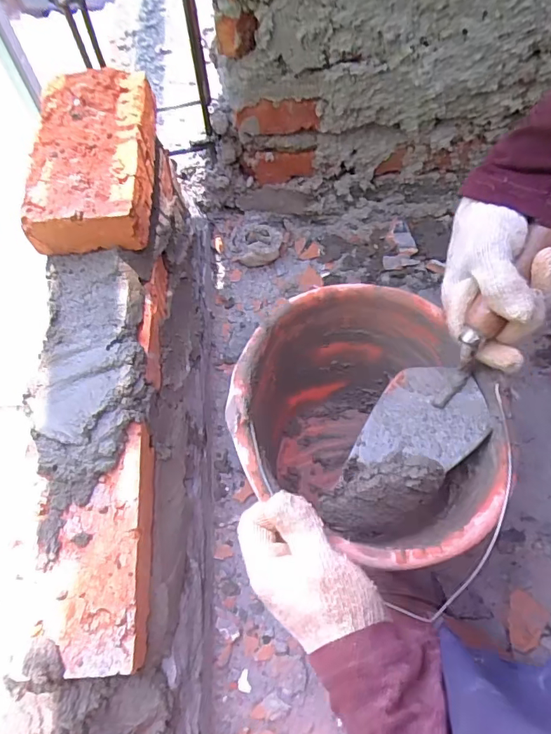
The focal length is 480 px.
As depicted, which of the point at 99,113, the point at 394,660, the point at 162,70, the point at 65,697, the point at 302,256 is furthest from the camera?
the point at 162,70

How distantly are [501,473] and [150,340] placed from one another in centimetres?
31.8

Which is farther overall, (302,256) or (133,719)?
(302,256)

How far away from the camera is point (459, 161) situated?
639 mm

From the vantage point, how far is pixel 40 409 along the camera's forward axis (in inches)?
15.77

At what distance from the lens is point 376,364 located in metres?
0.521

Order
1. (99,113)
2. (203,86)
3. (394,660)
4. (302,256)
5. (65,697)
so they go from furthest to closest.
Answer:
(302,256) → (203,86) → (99,113) → (65,697) → (394,660)

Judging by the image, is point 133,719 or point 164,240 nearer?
point 133,719

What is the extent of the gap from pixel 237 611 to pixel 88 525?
215 millimetres

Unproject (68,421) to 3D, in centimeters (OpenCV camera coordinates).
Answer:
(-16.9, 4.5, 39.4)

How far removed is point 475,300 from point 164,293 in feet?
0.961

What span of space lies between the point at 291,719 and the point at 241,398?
329 mm

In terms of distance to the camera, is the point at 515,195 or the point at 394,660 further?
the point at 515,195

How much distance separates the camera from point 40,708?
364 millimetres

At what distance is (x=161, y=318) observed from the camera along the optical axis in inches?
18.84

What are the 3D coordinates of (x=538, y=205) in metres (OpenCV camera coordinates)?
(0.197, -0.121, 0.363)

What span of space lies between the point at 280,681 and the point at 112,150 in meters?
0.531

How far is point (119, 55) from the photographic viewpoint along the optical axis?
2.818ft

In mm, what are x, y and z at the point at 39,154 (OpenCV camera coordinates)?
(-217, -195, 443)

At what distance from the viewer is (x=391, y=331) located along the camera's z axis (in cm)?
49.1

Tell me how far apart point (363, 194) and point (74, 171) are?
39.9cm

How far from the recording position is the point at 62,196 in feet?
1.367

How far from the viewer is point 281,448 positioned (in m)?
0.540
